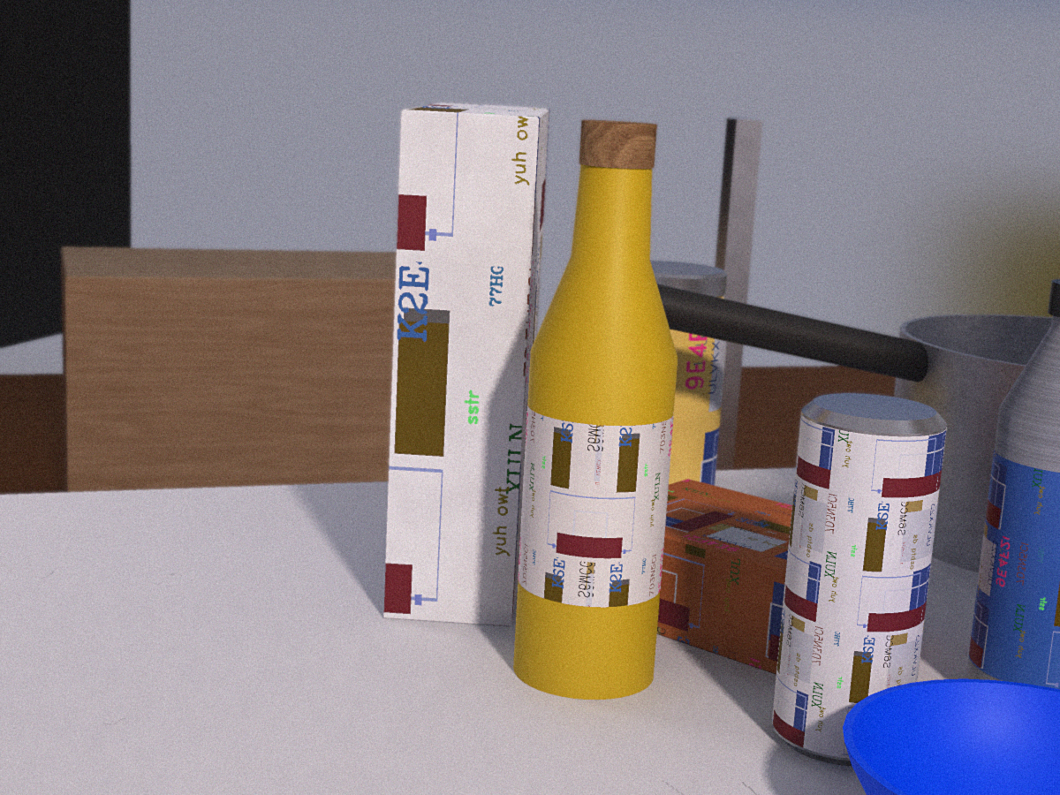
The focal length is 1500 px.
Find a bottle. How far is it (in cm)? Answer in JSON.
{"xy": [598, 440], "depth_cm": 59.0}
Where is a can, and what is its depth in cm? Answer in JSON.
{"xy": [855, 562], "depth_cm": 54.5}
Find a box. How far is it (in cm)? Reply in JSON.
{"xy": [463, 358], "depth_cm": 66.2}
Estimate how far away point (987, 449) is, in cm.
78.9
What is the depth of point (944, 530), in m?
0.815
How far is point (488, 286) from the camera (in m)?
0.655
